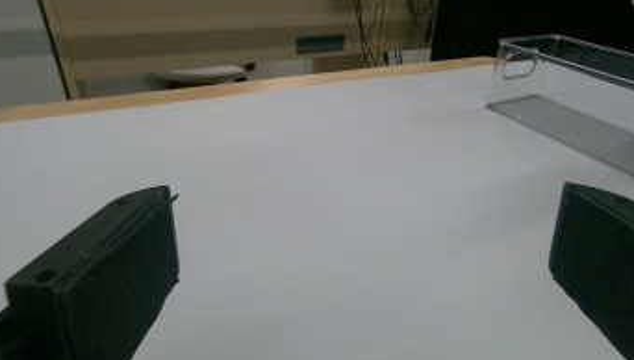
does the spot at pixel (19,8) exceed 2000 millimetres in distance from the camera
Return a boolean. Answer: False
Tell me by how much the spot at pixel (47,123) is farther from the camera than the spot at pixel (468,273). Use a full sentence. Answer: Subtracting the depth of the spot at pixel (468,273) from that of the spot at pixel (47,123) gives 136 millimetres.
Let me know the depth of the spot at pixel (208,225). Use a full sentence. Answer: Measured from the camera, the spot at pixel (208,225) is 255 millimetres away.
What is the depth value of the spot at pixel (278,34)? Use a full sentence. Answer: Seen from the camera, the spot at pixel (278,34) lies at a depth of 1512 millimetres.
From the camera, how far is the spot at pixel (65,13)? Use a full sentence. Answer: The range from the camera to the spot at pixel (65,13) is 1192 millimetres.
